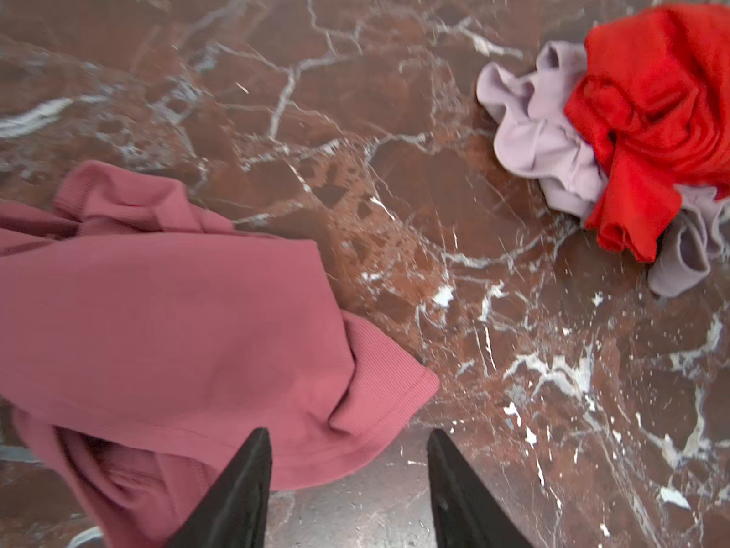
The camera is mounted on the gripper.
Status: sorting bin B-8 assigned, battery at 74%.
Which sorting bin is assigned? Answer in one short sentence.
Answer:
The assigned sorting bin is B-8.
How far is the counter @ (438, 199) to the cloth @ (163, 313)?
Answer:
23.9 cm
In terms of distance to the camera, which is greater: the counter @ (438, 199) or the cloth @ (163, 313)?
Answer:
the counter
Estimate the distance between the camera and point (440, 439).
Answer:
8.8 cm
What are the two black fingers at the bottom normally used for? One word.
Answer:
Gripping
I'd like the distance from the camera to point (260, 385).
Answer:
18.3 cm
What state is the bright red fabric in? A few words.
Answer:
Crumpled in a bunch
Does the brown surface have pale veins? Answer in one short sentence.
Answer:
Yes, pale veins run across the brown surface.
